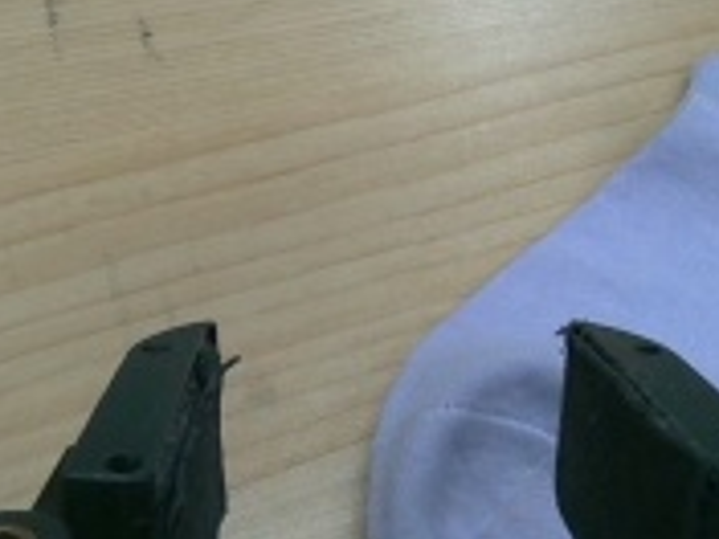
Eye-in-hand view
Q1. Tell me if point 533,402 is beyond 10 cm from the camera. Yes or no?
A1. Yes

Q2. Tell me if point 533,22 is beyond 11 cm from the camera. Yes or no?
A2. Yes

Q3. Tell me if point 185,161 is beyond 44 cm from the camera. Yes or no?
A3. No

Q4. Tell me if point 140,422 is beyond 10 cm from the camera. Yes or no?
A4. No

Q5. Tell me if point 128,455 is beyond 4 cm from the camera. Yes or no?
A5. Yes

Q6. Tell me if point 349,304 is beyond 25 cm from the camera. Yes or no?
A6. No

